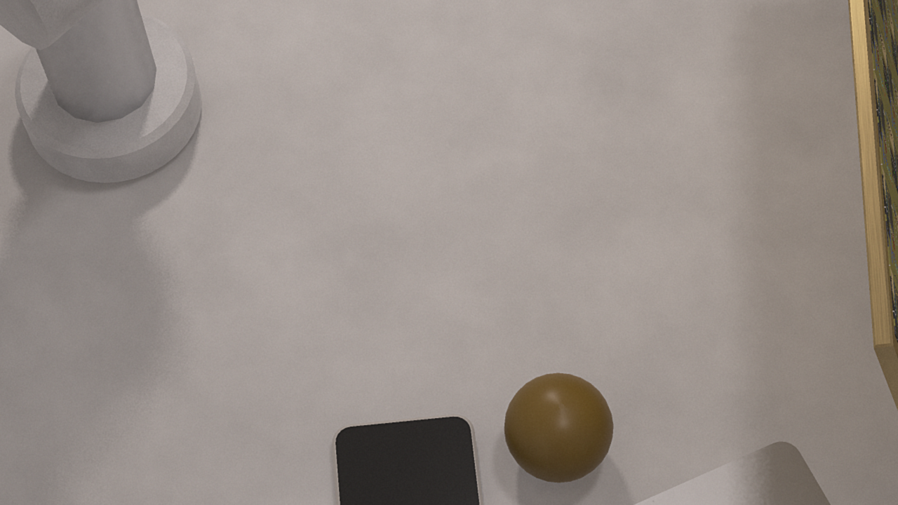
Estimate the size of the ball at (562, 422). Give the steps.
True size ~ 5.5 cm
Opposite edges: (520, 466), (596, 389)
Apparent size = sqrt((596 - 520)**2 + (466 - 389)**2) = 108 px
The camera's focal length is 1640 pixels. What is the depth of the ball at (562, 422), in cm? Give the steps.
Depth = focal length * true size / apparent size = 1640 * 5.5 / 108 = 83.5 cm
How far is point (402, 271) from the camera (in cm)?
93.0
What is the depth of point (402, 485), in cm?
86.1
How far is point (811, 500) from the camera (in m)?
0.86
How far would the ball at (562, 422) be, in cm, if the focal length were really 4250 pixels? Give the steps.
Depth = focal length * true size / apparent size = 4250 * 5.5 / 108 = 216.4 cm
